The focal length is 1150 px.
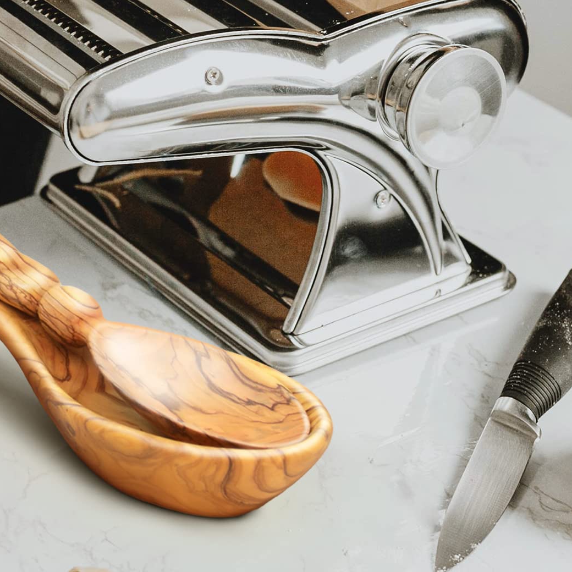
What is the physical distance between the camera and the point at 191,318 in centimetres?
80

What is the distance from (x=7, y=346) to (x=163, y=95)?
18 cm

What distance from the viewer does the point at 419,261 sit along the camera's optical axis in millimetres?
811

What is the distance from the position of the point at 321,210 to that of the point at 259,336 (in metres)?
0.09

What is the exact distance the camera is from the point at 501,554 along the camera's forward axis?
25.5 inches

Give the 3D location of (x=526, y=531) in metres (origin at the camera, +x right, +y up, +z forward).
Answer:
(0.14, -0.14, 0.67)

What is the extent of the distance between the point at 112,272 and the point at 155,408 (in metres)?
0.23

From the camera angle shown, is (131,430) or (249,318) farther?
(249,318)

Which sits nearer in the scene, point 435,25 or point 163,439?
point 163,439

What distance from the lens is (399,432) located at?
724 millimetres

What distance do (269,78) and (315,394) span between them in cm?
20

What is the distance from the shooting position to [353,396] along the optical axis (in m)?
0.75

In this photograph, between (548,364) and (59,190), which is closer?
(548,364)

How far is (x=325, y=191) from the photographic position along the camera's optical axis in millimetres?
758

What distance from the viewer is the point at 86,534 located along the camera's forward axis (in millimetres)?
621

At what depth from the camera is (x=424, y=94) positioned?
2.26 feet

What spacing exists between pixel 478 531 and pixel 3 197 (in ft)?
2.81

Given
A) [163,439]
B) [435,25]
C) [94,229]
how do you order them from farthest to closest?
1. [94,229]
2. [435,25]
3. [163,439]

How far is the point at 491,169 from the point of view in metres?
1.03

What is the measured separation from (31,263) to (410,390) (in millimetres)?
260

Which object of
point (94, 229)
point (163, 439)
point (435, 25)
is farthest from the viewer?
point (94, 229)

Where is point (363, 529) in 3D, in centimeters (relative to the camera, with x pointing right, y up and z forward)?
(4, -13, 65)

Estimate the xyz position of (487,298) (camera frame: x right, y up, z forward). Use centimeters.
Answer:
(15, -1, 85)
